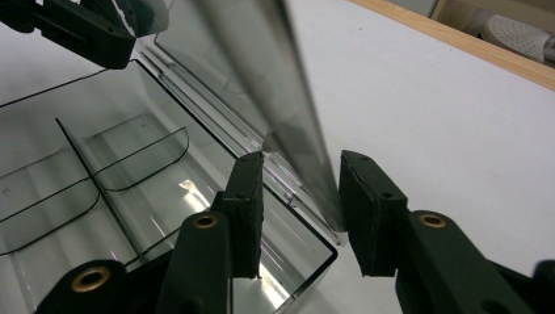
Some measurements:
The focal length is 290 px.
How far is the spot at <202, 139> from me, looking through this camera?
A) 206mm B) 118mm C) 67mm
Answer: A) 206mm
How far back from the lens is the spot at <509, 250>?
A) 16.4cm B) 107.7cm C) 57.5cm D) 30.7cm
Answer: A) 16.4cm
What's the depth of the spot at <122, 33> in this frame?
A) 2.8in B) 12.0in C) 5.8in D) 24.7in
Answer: C) 5.8in
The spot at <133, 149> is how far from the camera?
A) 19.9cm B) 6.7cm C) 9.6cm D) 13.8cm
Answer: A) 19.9cm
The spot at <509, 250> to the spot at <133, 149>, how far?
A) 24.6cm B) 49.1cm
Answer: A) 24.6cm
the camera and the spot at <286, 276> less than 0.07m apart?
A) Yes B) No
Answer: B) No
